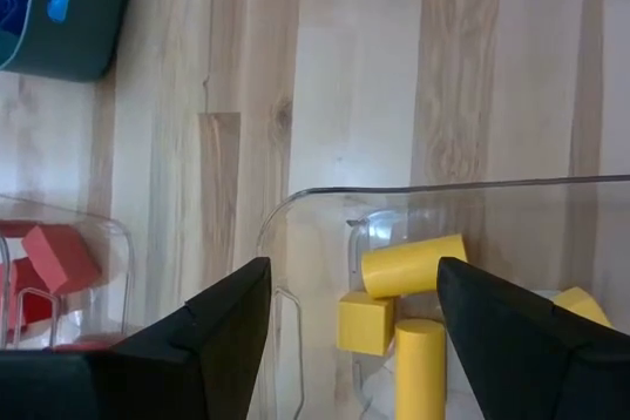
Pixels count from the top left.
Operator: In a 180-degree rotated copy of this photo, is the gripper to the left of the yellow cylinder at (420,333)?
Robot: no
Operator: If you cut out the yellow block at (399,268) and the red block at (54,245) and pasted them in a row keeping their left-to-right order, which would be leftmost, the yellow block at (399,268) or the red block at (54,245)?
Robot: the red block
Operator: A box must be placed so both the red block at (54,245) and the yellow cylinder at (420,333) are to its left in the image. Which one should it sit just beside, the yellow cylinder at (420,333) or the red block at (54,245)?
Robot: the yellow cylinder
